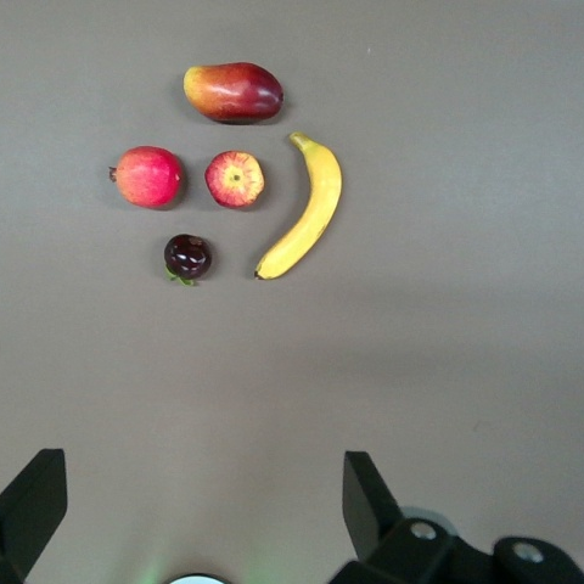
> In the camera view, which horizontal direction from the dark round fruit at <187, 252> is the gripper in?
right
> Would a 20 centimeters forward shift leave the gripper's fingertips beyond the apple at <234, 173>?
no
